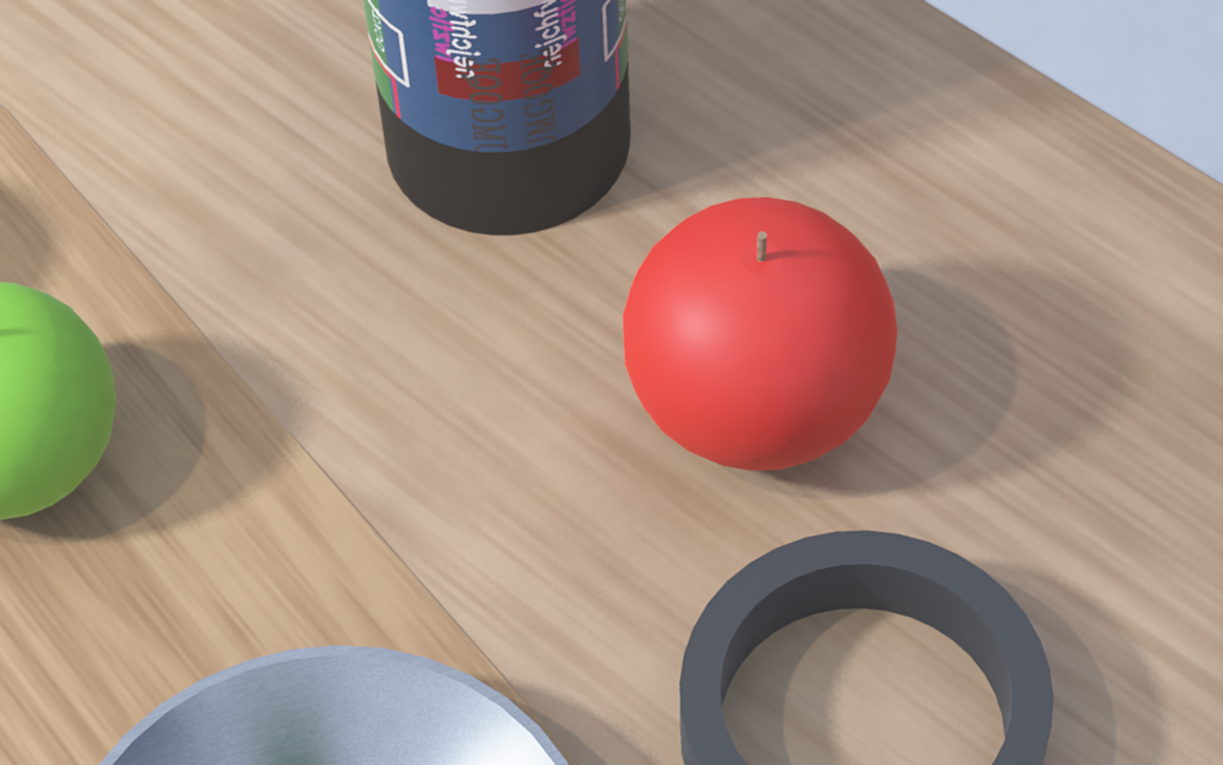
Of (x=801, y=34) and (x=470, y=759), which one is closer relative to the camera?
(x=470, y=759)

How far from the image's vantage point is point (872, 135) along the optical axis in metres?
0.872

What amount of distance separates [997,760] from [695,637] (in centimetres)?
8.5

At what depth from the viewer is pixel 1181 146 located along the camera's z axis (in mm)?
1989

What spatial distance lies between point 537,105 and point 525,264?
0.060 m

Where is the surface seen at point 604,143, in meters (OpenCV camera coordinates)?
(-0.002, -0.071, 0.842)

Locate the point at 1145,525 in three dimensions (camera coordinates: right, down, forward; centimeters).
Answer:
(14.9, 4.0, 79.1)

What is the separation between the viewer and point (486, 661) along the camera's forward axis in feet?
2.532

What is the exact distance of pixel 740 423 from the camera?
760 millimetres

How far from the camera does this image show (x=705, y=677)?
29.17 inches

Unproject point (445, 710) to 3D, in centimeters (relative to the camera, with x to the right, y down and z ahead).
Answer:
(-4.3, 8.6, 74.3)

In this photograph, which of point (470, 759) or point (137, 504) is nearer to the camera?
point (470, 759)

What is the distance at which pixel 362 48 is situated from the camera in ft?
2.946

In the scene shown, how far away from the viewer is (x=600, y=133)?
837mm

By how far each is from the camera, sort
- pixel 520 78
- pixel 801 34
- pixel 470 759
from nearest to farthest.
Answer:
pixel 470 759, pixel 520 78, pixel 801 34

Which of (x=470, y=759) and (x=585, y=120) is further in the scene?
(x=585, y=120)

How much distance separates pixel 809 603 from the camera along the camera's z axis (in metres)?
0.772

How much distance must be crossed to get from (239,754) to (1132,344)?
284mm

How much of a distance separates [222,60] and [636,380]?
8.00 inches

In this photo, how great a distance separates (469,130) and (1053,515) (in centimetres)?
19.9

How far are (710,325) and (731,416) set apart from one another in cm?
2.5

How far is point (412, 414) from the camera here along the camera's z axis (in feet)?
2.686

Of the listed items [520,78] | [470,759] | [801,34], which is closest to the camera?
[470,759]
